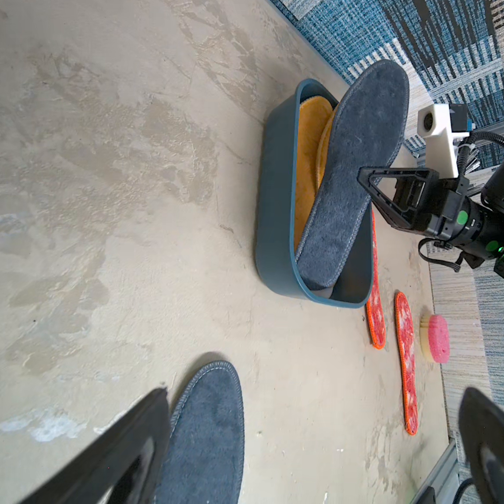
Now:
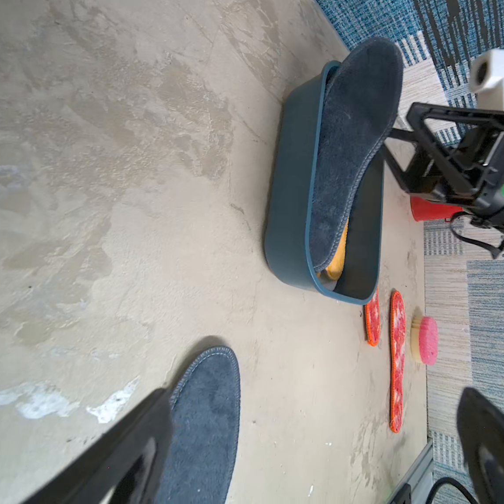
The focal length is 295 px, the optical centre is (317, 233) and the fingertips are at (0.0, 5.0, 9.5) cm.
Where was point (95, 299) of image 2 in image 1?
[95, 326]
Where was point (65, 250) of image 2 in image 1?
[65, 284]
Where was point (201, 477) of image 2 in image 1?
[209, 488]
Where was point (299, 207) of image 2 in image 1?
[283, 221]
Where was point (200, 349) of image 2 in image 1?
[199, 365]
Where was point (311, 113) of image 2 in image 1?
[289, 130]
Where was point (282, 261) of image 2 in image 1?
[273, 274]
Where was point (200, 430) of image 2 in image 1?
[204, 443]
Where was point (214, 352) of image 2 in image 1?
[214, 367]
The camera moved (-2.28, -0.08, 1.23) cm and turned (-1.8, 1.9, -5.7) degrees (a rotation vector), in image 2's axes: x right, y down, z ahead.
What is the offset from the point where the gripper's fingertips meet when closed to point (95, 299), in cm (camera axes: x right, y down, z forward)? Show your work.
Match in image 1: (95, 326)
Lens distortion: small
Corrected for the turn = (95, 326) rotated by (1.8, -1.9, 5.7) degrees = (73, 295)
Parallax in x = 73 − 95 = -22 px
Pixels from centre = 73 − 317 = -244 px
Depth = (focal length × move right − pixels from centre × move ahead) / parallax = (295 × (-2.28) − (-244) × 1.23) / (-22) = (-672.6 − (-300.12)) / (-22) = -372.48 / (-22) = 16.9 cm
Right of the camera ≈ -12.7 cm
Down from the camera ≈ 3.6 cm
From the fingertips = (right, down, depth) − fingertips = (-12.7, 3.6, 16.9) − (0.0, 5.0, 9.5) = (-12.7, -1.4, 7.4) cm
Between the fingers? no
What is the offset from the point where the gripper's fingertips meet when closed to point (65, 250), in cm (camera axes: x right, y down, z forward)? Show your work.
Match in image 1: (65, 284)
Lens distortion: small
Corrected for the turn = (65, 284) rotated by (1.8, -1.9, 5.7) degrees = (45, 250)
Parallax in x = 45 − 65 = -20 px
Pixels from centre = 45 − 317 = -272 px
Depth = (focal length × move right − pixels from centre × move ahead) / parallax = (295 × (-2.28) − (-272) × 1.23) / (-20) = (-672.6 − (-334.56)) / (-20) = -338.04 / (-20) = 16.9 cm
Right of the camera = (x − centre x) × depth / focal length = (65 − 317) × 16.9 / 295 = -14.4 cm
Down from the camera = (y − centre y) × depth / focal length = (250 − 233) × 16.9 / 295 = 1.0 cm
From the fingertips = (right, down, depth) − fingertips = (-14.4, 1.0, 16.9) − (0.0, 5.0, 9.5) = (-14.4, -4.0, 7.4) cm
Between the fingers? no
